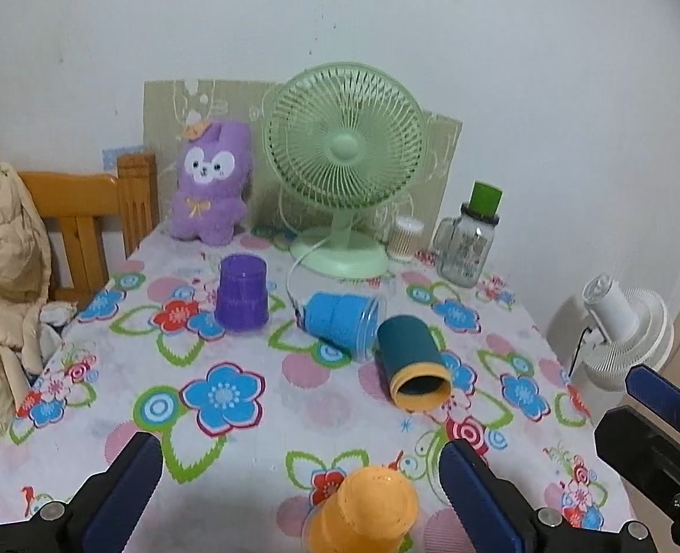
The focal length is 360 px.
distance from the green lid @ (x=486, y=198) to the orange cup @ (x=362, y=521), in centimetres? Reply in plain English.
It comes to 54.3cm.
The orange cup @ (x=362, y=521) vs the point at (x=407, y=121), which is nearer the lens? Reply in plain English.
the orange cup @ (x=362, y=521)
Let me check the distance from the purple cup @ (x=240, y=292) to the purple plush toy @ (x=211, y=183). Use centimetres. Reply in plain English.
26.4cm
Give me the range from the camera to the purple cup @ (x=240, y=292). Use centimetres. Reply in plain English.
Maybe 39.1cm.
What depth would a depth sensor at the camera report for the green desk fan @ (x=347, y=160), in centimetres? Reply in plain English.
Estimated at 44.9cm.
